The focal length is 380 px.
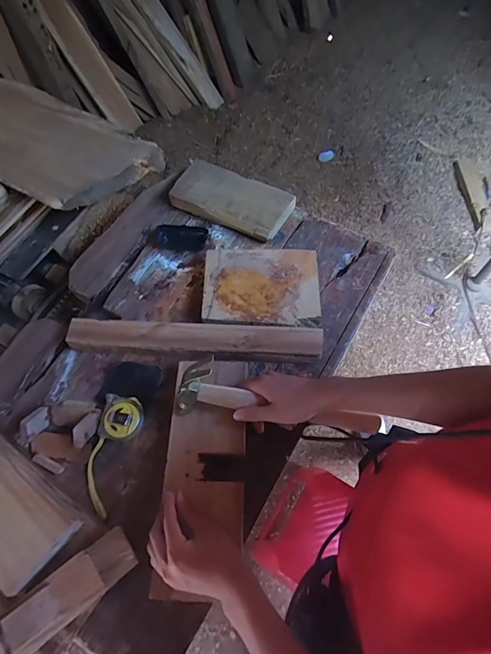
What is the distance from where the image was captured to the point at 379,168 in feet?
7.23

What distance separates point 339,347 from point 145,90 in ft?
7.62

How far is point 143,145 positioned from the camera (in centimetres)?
93.3

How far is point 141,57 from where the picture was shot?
228.9cm

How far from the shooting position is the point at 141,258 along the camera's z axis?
0.79 metres

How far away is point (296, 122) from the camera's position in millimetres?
2428

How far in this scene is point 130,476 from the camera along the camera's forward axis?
0.59 m

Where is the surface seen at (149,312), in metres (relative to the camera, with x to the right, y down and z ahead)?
(-0.185, -0.027, 0.725)

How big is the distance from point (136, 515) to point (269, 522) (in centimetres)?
86.4

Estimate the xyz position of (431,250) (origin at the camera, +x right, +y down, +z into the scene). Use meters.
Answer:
(0.905, -0.373, 1.833)

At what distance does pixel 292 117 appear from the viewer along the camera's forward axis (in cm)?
241.9

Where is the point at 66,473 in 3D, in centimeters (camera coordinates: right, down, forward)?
(-27.9, 22.8, 58.7)

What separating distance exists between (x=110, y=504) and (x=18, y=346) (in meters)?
0.34

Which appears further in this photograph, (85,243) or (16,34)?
(16,34)

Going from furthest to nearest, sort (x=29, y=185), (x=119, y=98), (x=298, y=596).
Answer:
(x=119, y=98) → (x=29, y=185) → (x=298, y=596)

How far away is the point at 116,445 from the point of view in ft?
1.99

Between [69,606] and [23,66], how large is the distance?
224.1 centimetres

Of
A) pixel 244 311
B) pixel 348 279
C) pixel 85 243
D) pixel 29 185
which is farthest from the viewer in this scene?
pixel 85 243

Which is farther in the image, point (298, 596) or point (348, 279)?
point (348, 279)

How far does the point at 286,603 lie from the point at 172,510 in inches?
40.11

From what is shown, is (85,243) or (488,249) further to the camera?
(488,249)

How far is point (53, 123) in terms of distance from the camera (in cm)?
98.1

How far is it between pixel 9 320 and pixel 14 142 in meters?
0.46
